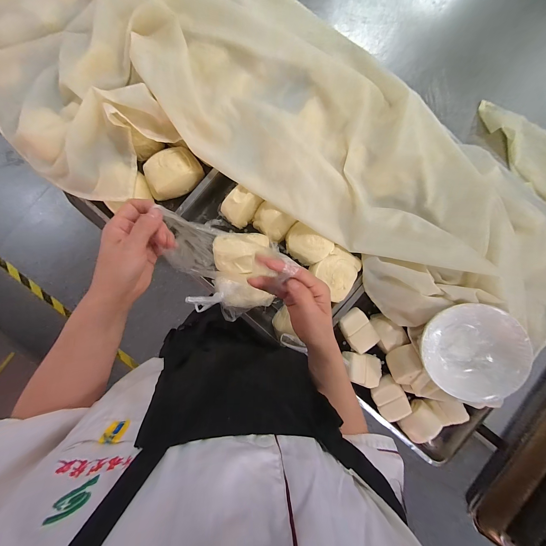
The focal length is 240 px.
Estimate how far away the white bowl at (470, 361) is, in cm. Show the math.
Endpoints: (420, 355), (534, 355)
True span ≈ 20.7 cm
Span in the image = 534 − 420 = 114 px
Depth = focal length × true span ÷ span in the image = 240 × 20.7 ÷ 114 = 43.6 cm
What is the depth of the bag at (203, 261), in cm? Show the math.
Endpoints: (164, 221), (297, 264)
True span ≈ 24.6 cm
Span in the image = √((297 − 164)² + (264 − 221)²) = 140 px
Depth = focal length × true span ÷ span in the image = 240 × 24.6 ÷ 140 = 42.2 cm
